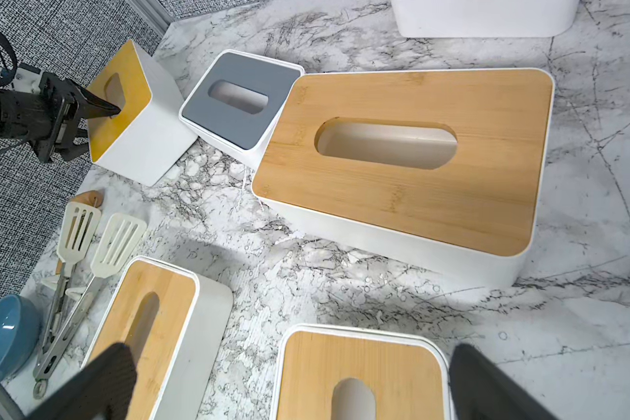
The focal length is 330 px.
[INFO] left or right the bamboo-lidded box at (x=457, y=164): right
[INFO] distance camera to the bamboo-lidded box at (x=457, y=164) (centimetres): 22.4
